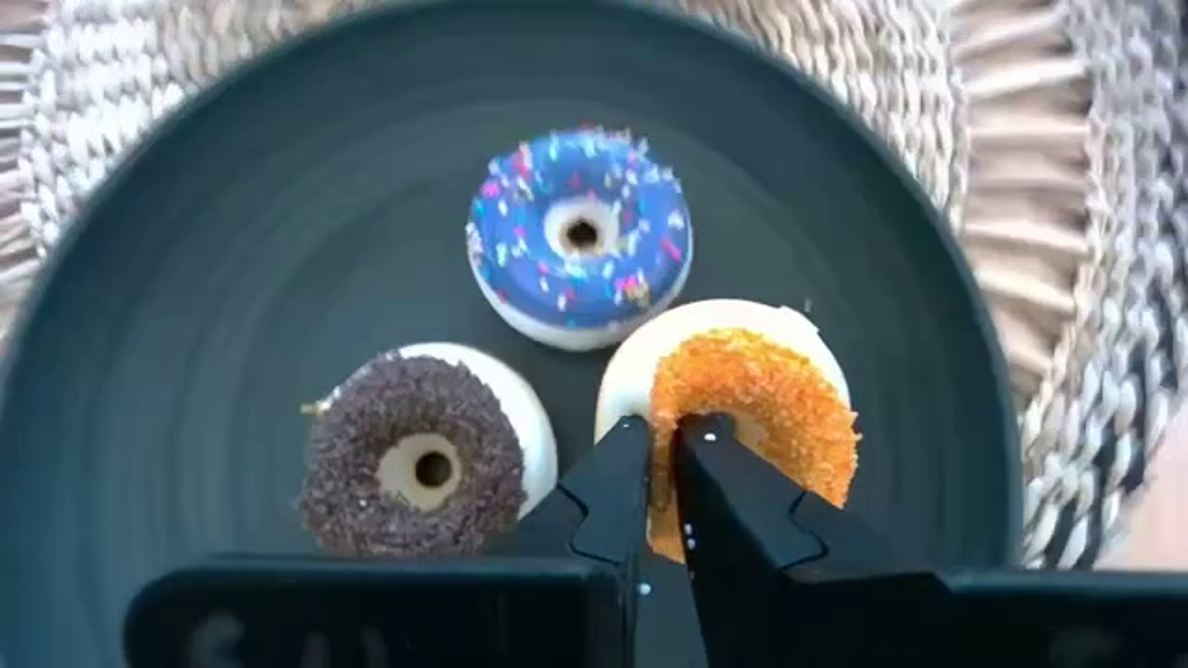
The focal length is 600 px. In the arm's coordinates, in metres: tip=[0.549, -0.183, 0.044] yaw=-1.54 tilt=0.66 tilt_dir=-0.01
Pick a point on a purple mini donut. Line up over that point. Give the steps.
Purple mini donut: pixel (580, 231)
Spot straight below the gripper: (641, 461)
Offset right in the picture ≈ -0.015 m
Offset up in the picture ≈ 0.048 m
Picture right, in the arm's axes = (cos(yaw), sin(yaw)) = (cos(-1.54), sin(-1.54)) = (0.031, -1.000)
Picture up, in the arm's axes = (-sin(yaw), cos(yaw)) = (1.000, 0.031)
Move = offset right × picture right + offset up × picture up = -0.015 × (0.031, -1.000) + 0.048 × (1.000, 0.031) = (0.048, 0.016) m
Goal = tip + move = (0.549, -0.183) + (0.048, 0.016) = (0.597, -0.167) m
Length of the move = √(0.048² + 0.016²) = 0.051 m
Lined up before moving (within 0.02 m)? 0.051 ≥ 0.02, so no
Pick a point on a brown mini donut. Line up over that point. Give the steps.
Brown mini donut: pixel (418, 455)
Spot straight below the gripper: (641, 461)
Offset right in the picture ≈ -0.045 m
Offset up in the picture ≈ -0.001 m
Picture right, in the arm's axes = (cos(yaw), sin(yaw)) = (cos(-1.54), sin(-1.54)) = (0.031, -1.000)
Picture up, in the arm's axes = (-sin(yaw), cos(yaw)) = (1.000, 0.031)
Move = offset right × picture right + offset up × picture up = -0.045 × (0.031, -1.000) + (-0.001) × (1.000, 0.031) = (-0.002, 0.045) m
Goal = tip + move = (0.549, -0.183) + (-0.002, 0.045) = (0.547, -0.138) m
Length of the move = √((-0.002)² + 0.045²) = 0.045 m
Lined up before moving (within 0.02 m)? 0.045 ≥ 0.02, so no
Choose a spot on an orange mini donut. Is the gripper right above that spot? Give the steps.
Orange mini donut: pixel (761, 409)
Spot straight below the gripper: (641, 461)
Offset right in the picture ≈ 0.019 m
Offset up in the picture ≈ 0.006 m
Picture right, in the arm's axes = (cos(yaw), sin(yaw)) = (cos(-1.54), sin(-1.54)) = (0.031, -1.000)
Picture up, in the arm's axes = (-sin(yaw), cos(yaw)) = (1.000, 0.031)
Move = offset right × picture right + offset up × picture up = 0.019 × (0.031, -1.000) + 0.006 × (1.000, 0.031) = (0.007, -0.019) m
Goal = tip + move = (0.549, -0.183) + (0.007, -0.019) = (0.556, -0.202) m
Length of the move = √(0.007² + (-0.019)²) = 0.02025 m
Lined up (within 0.02 m)? 0.02025 ≥ 0.02, so no
